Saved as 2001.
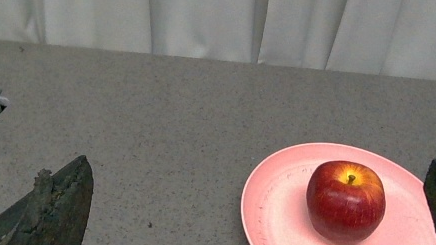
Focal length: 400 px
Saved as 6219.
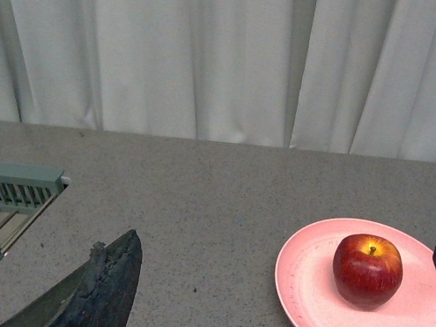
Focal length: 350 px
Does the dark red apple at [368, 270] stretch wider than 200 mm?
No
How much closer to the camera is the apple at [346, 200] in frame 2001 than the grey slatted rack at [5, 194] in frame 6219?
238 mm
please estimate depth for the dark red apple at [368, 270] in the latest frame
378 mm
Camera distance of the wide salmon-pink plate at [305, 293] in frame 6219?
425 mm
